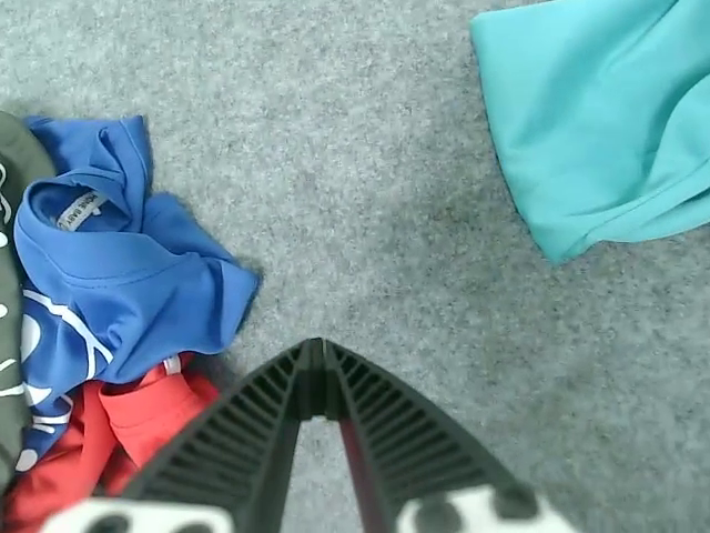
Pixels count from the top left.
Looking at this photo, what's the depth of pixel [53, 234]? No need to be exact.

It's 23 cm away.

Looking at this photo, what's the depth of the blue shirt at [122, 267]? No need to be exact.

It's 23 cm away.

Looking at this photo, what's the depth of pixel [320, 513]? No need to be exact.

It's 25 cm away.

